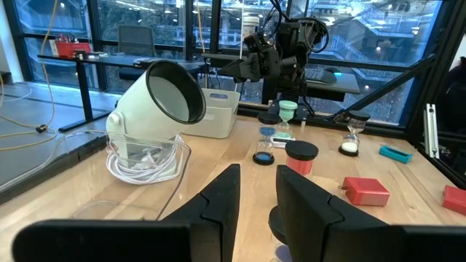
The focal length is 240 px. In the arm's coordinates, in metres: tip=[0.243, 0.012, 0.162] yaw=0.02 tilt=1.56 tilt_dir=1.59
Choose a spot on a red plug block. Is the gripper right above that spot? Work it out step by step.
Red plug block: pixel (366, 193)
Going straight down, the gripper lands: below the image
Offset right in the image ≈ 0.214 m
Offset up in the image ≈ 0.221 m
Image right, in the arm's axes = (cos(yaw), sin(yaw)) = (cos(0.02), sin(0.02)) = (1.000, 0.020)
Image up, in the arm's axes = (-sin(yaw), cos(yaw)) = (-0.020, 1.000)
Move = offset right × image right + offset up × image up = 0.214 × (1.000, 0.020) + 0.221 × (-0.020, 1.000) = (0.210, 0.225) m
Target = tip + move = (0.243, 0.012) + (0.210, 0.225) = (0.453, 0.237) m
Length of the move = √(0.210² + 0.225²) = 0.308 m
Lined up (within 0.02 m)? 0.308 ≥ 0.02, so no
